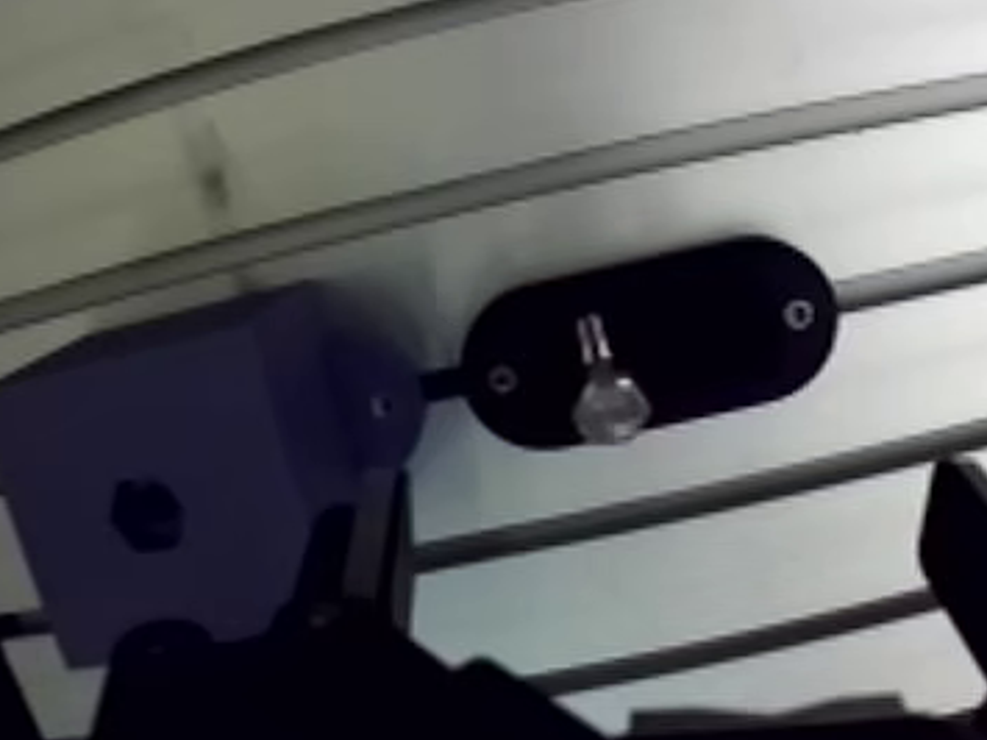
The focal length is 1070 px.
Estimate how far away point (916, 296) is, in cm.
29.0
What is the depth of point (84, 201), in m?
0.294
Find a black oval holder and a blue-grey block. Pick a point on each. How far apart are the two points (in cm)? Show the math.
Black oval holder: at (715, 312), depth ≈ 27.8 cm
Blue-grey block: at (198, 427), depth ≈ 23.2 cm
Gap across the image ≈ 12.8 cm
Depth gap = 27.8 - 23.2 = 4.6 cm
Straight-line distance = √(gap across the image² + depth gap²) = √(12.8² + 4.6²) = 13.6 cm
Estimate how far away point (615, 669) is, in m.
0.324
